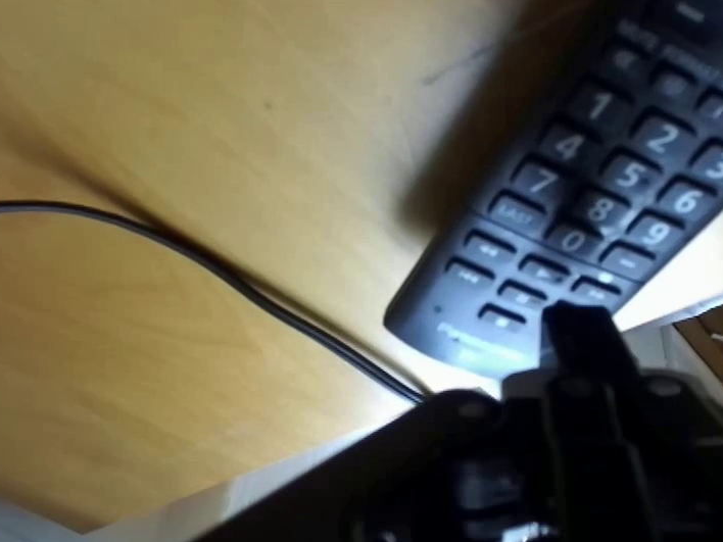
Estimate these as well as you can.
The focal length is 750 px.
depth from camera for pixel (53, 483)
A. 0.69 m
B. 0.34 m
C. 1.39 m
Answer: B.
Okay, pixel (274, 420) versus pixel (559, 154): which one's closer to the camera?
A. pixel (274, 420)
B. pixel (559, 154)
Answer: B.
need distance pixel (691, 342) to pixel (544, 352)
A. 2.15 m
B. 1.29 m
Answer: B.
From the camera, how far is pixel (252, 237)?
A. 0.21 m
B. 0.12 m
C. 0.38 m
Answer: A.
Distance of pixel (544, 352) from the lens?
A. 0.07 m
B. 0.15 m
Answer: B.
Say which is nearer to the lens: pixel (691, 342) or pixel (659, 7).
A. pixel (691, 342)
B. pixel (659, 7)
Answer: B.
